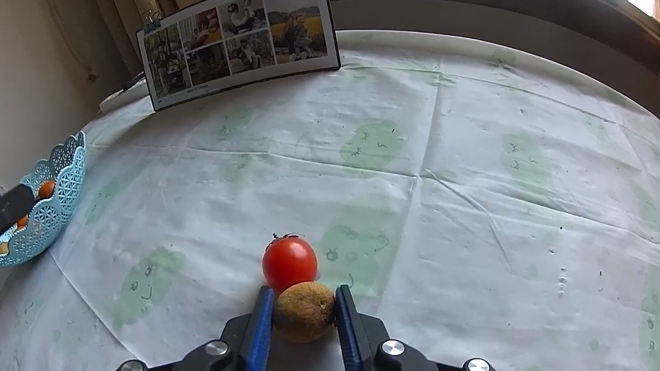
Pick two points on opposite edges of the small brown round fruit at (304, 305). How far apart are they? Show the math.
True size ≈ 2.6 cm
Endpoints: (304, 282), (304, 343)
Apparent size = 343 - 282 = 61 px
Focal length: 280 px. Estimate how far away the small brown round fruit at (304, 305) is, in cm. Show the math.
Distance from the camera = focal length · true size / apparent size = 280 · 2.6 / 61 = 11.9 cm
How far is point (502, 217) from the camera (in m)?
0.138
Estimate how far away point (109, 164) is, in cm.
30.4
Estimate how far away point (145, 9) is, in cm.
55.1
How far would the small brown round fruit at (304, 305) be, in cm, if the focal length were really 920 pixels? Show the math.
Distance from the camera = focal length · true size / apparent size = 920 · 2.6 / 61 = 39.2 cm
